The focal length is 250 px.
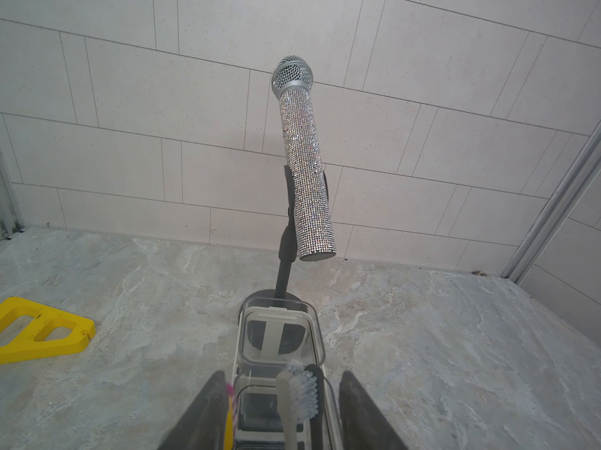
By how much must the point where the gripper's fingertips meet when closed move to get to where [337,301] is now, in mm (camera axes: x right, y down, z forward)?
(69, 73, 352)

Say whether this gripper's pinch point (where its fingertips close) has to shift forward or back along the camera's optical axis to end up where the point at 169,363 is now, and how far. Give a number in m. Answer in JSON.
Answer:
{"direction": "forward", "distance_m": 0.192}

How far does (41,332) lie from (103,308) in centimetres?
6.7

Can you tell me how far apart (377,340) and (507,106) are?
1.612 feet

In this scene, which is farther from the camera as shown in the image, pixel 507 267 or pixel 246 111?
pixel 507 267

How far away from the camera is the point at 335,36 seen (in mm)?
439

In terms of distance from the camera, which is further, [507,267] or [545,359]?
[507,267]

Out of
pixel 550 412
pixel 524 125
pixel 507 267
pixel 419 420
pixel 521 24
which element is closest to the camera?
pixel 419 420

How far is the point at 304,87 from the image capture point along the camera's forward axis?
294 millimetres

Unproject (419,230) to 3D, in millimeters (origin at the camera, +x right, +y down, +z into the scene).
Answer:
(275, 13, 612)

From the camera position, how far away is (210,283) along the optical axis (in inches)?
16.52

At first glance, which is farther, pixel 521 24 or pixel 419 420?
pixel 521 24

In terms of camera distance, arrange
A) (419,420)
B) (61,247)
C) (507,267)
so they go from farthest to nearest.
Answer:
(507,267) → (61,247) → (419,420)

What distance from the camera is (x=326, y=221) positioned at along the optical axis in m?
0.255

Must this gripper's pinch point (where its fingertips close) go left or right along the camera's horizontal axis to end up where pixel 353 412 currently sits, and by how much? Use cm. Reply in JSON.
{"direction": "right", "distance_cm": 2.2}

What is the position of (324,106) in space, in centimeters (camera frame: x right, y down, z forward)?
(4.2, -20.5, 48.1)

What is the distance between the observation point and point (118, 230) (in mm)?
516

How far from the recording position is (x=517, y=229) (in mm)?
644

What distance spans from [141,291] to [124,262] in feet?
0.294

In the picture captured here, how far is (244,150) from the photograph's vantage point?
49.1 centimetres

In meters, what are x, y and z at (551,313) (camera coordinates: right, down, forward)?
(0.516, 0.172, 0.551)

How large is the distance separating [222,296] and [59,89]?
430mm

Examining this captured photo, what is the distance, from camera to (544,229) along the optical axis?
0.627m

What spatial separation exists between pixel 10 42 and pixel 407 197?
747 mm

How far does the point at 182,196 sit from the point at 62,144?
223mm

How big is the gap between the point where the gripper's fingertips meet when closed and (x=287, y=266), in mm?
240

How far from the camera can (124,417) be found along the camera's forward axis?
0.229 m
